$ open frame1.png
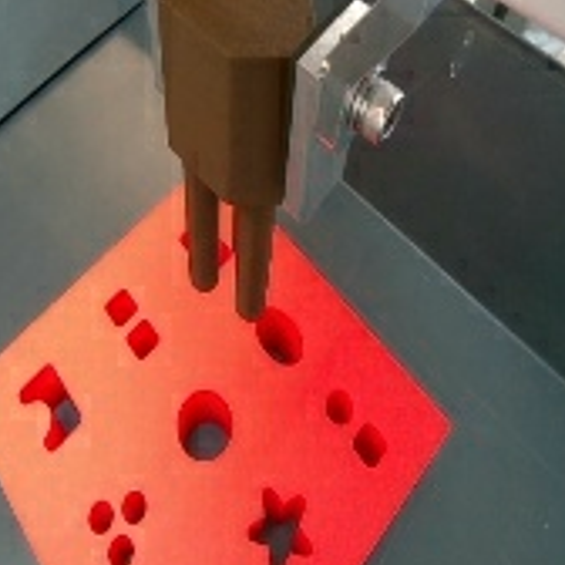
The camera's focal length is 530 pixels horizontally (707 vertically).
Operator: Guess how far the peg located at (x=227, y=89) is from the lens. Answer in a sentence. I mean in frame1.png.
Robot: Seen from the camera, the peg located at (x=227, y=89) lies at a depth of 11.6 centimetres.
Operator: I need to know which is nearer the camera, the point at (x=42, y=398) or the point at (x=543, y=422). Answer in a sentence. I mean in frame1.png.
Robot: Checking the point at (x=42, y=398) against the point at (x=543, y=422), the one with less depth is the point at (x=42, y=398).
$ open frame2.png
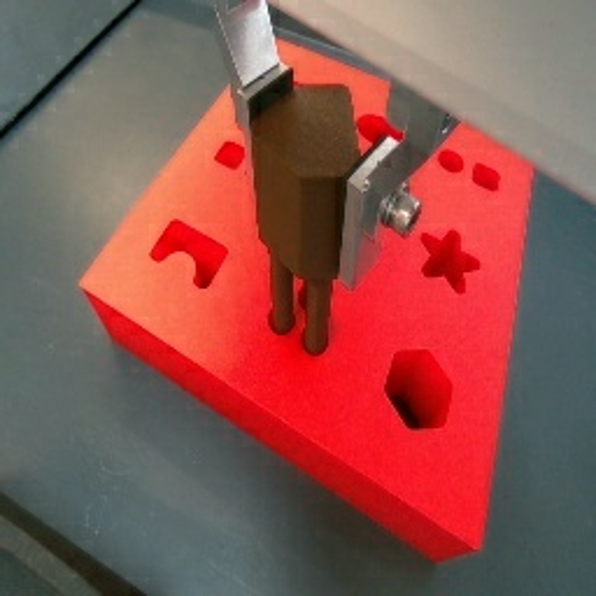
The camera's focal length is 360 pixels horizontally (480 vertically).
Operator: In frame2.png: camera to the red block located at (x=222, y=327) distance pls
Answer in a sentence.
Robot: In camera coordinates, the red block located at (x=222, y=327) has a depth of 19.6 centimetres.
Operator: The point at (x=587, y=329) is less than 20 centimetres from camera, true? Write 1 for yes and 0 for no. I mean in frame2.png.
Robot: 0
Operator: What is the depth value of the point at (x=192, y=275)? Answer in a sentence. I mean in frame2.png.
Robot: In camera coordinates, the point at (x=192, y=275) has a depth of 20.9 centimetres.
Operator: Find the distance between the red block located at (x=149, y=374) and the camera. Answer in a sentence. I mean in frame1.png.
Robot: The camera sees the red block located at (x=149, y=374) at a depth of 34.4 centimetres.
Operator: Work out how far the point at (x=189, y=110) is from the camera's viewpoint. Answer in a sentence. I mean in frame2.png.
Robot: The depth of the point at (x=189, y=110) is 34.8 centimetres.
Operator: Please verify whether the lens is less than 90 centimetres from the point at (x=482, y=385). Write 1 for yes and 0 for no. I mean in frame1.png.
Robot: 1
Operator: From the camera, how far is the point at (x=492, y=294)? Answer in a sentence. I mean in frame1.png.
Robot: The estimated depth of the point at (x=492, y=294) from the camera is 43.0 centimetres.
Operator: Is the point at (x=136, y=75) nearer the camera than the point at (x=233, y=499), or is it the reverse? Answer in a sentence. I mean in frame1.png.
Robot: Of the point at (x=136, y=75) and the point at (x=233, y=499), nearest the camera position is the point at (x=233, y=499).
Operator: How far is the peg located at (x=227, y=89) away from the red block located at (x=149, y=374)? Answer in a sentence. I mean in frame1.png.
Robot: Taking depth into account, the peg located at (x=227, y=89) and the red block located at (x=149, y=374) are 25.3 centimetres apart.
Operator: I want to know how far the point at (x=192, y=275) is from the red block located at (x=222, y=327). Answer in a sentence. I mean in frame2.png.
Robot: Between the point at (x=192, y=275) and the red block located at (x=222, y=327), the distance is 3.2 centimetres.
